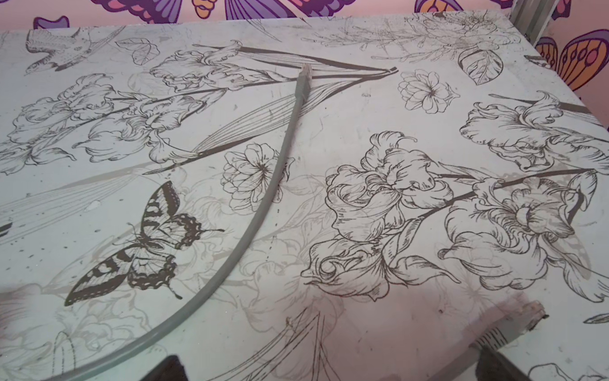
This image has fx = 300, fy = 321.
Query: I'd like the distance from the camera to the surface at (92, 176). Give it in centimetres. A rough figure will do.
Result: Roughly 25 centimetres.
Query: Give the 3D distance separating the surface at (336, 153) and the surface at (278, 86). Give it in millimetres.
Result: Roughly 103 millimetres in a straight line.
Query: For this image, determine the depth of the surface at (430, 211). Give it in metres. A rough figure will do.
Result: 0.20 metres from the camera.
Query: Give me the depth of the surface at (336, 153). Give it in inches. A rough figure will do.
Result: Approximately 9 inches.
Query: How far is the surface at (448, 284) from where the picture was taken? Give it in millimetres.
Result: The camera is 170 millimetres from the surface at (448, 284).
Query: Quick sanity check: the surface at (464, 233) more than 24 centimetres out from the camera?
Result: No.
